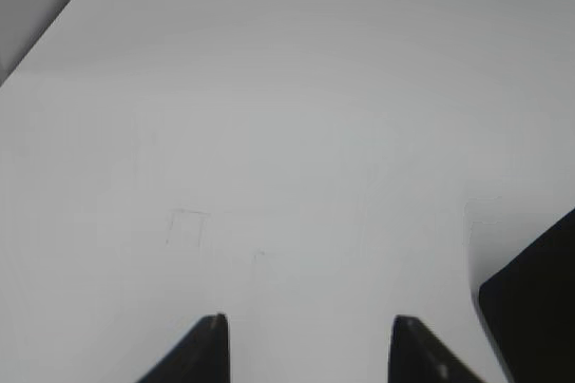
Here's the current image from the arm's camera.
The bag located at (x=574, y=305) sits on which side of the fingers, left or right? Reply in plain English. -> The bag located at (x=574, y=305) lies to the gripper's right.
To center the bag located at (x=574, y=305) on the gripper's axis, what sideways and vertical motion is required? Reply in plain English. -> To center the bag located at (x=574, y=305) on the tool axis, the gripper moves 5.8 inches right and 3.0 inches down.
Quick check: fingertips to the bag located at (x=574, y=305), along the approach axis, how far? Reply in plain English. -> Only counting the approach direction, the bag located at (x=574, y=305) is forward of the fingertip plane by 6.0 inches.
